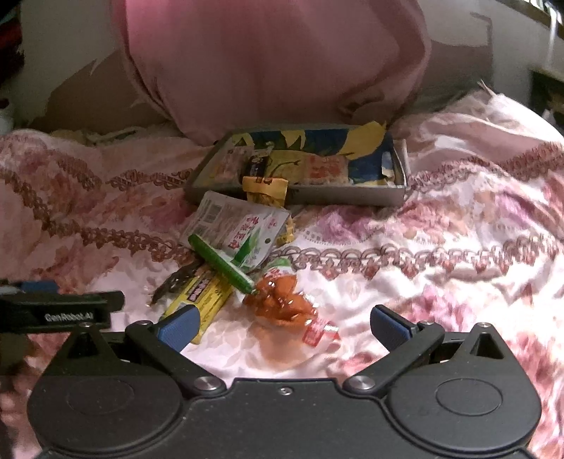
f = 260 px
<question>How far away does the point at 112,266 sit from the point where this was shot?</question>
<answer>Maybe 32.2 cm.</answer>
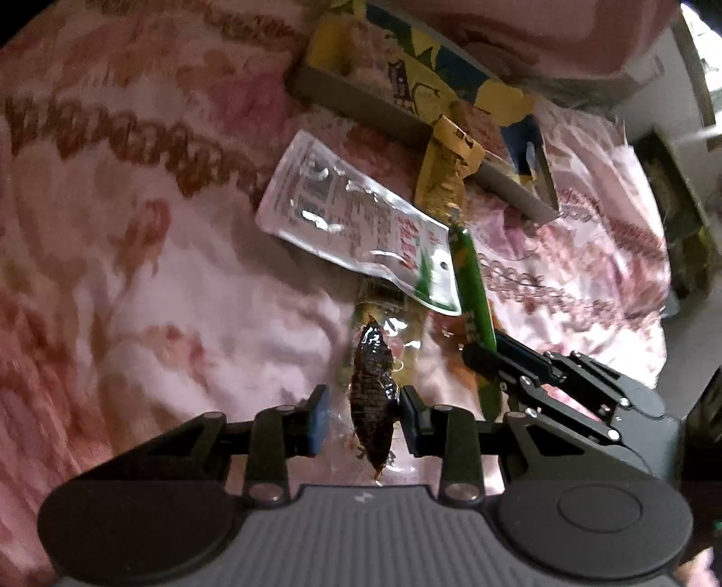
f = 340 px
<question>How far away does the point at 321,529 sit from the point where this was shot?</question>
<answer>Maybe 4.7 cm.</answer>
